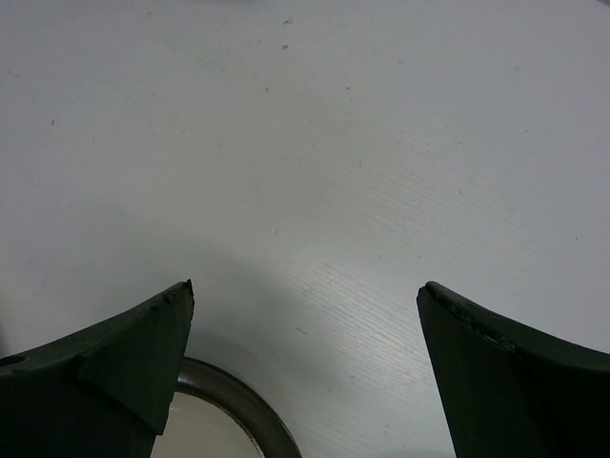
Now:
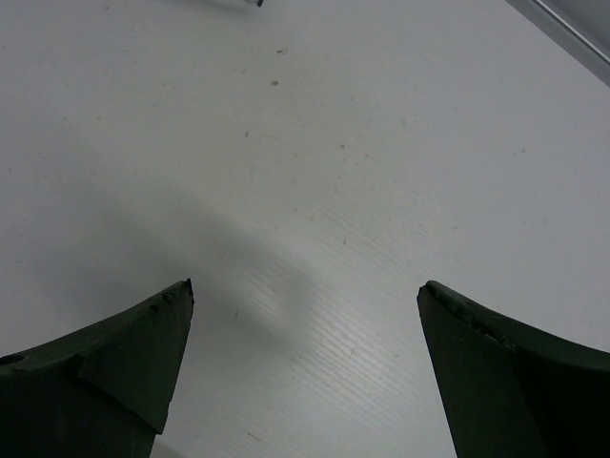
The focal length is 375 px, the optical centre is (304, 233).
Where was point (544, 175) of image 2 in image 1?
[542, 86]
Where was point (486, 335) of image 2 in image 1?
on the gripper
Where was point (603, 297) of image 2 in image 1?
out of view
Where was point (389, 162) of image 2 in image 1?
[391, 95]
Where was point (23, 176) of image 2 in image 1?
[104, 144]
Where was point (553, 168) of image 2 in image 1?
[550, 79]
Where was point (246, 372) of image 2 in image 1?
[290, 278]
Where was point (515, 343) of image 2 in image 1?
on the gripper
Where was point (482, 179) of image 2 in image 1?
[480, 98]
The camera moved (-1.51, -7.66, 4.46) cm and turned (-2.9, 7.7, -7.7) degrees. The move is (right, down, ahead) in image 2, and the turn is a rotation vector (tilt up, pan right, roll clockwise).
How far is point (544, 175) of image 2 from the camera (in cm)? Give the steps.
Same point in image 1: (542, 86)
Lens distortion: too large to triangulate
Depth by eye ≈ 31.5 cm
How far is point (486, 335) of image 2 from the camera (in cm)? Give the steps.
Same point in image 1: it moves with the camera, so can't triangulate
Depth by eye ≈ 9.2 cm
